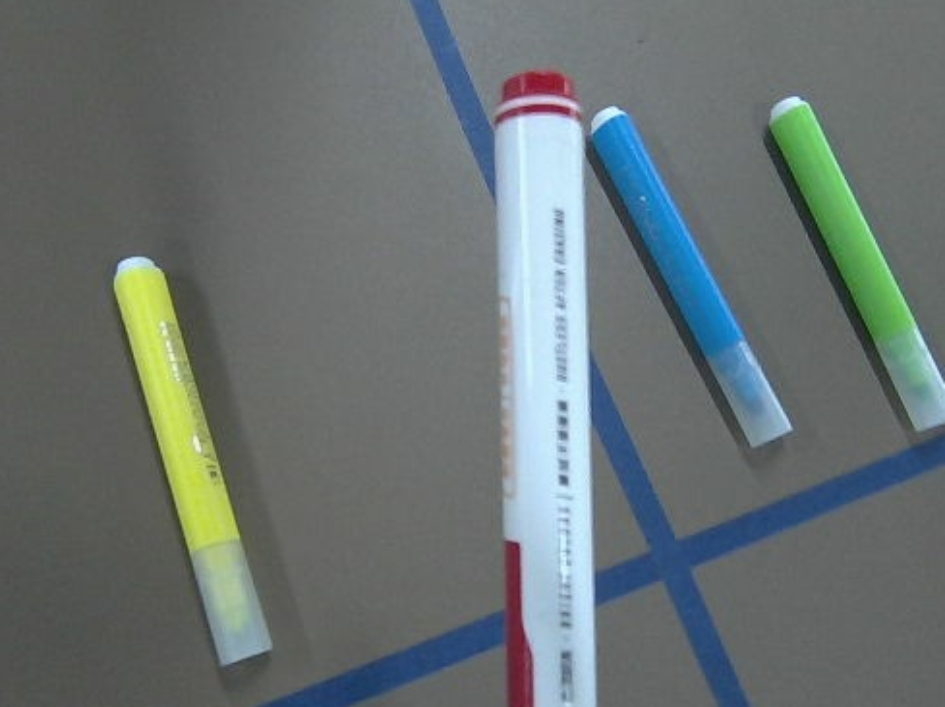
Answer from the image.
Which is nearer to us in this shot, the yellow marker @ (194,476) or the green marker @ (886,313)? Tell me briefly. The yellow marker is in front.
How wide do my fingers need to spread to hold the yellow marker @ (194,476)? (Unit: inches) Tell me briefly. I'd estimate 0.6 in.
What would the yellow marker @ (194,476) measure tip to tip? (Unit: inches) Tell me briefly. Roughly 5.6 in at its longest.
